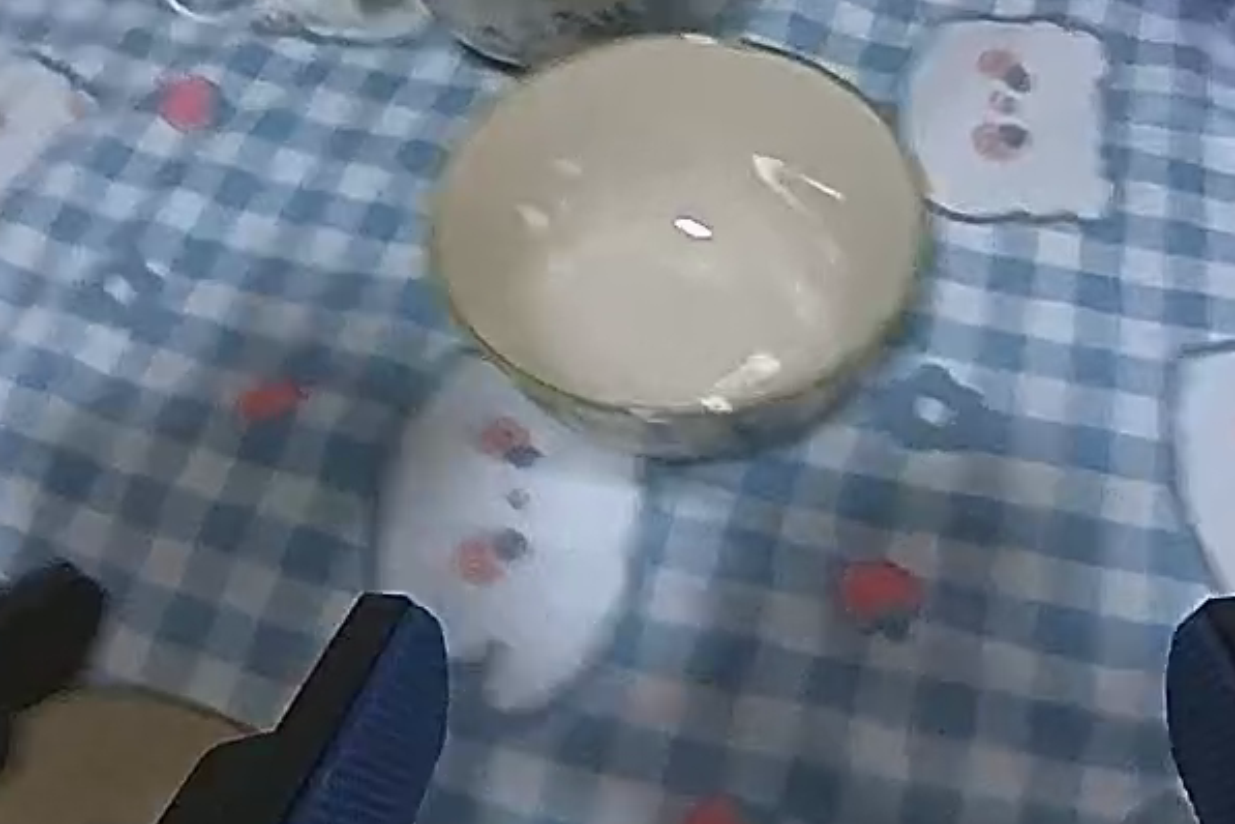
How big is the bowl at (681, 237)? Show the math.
True span ~ 12.0 cm
Edges: (528, 390), (838, 80)
Apparent span = sqrt((838 - 528)**2 + (390 - 80)**2) = 438 px
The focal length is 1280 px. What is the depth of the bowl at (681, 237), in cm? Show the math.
Distance = focal length * true span / apparent span = 1280 * 12.0 / 438 = 35.1 cm
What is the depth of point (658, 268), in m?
0.363
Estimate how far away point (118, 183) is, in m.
0.407
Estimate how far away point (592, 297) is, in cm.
35.5
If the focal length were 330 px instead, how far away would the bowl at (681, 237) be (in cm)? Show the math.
Distance = focal length * true span / apparent span = 330 * 12.0 / 438 = 9.0 cm
